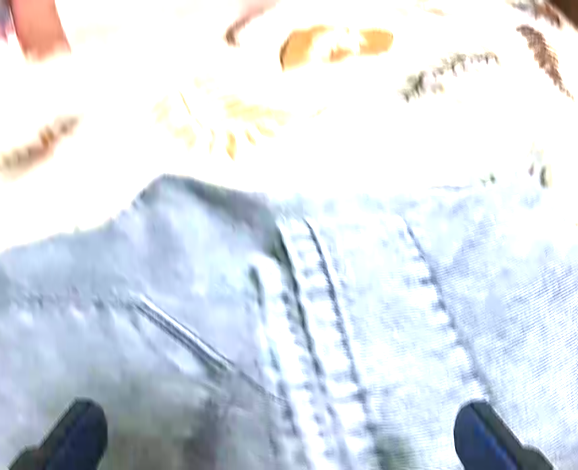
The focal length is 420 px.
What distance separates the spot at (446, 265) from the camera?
190 mm
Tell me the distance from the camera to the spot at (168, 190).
230 mm
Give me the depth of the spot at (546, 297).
178 mm
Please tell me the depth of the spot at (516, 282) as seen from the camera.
185 mm
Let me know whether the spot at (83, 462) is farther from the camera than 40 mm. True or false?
true
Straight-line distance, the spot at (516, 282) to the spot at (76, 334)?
213 mm
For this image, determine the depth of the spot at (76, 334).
166 mm
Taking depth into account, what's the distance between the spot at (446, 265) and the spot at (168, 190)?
156 mm
